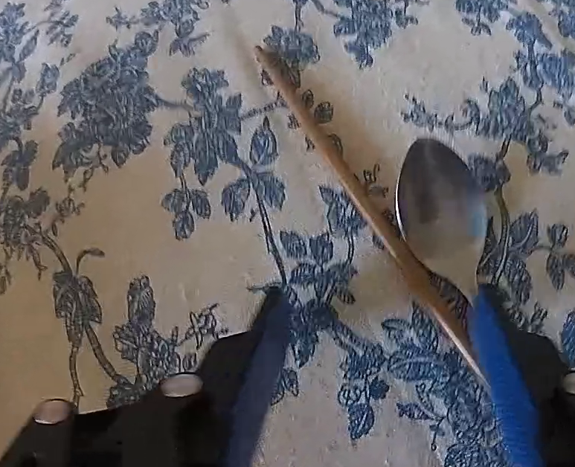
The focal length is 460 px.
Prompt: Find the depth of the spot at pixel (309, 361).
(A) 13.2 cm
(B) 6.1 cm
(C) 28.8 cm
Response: A

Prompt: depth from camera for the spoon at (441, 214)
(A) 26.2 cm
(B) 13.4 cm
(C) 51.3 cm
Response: B

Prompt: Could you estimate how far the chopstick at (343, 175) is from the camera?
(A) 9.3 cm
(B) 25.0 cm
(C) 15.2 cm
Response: C

